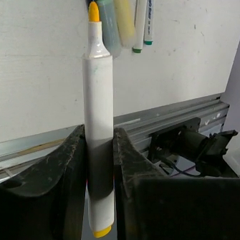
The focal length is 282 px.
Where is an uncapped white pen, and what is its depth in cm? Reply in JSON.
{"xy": [99, 84], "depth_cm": 11.3}
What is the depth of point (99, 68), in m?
0.111
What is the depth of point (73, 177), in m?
0.087
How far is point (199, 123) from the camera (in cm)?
69.9
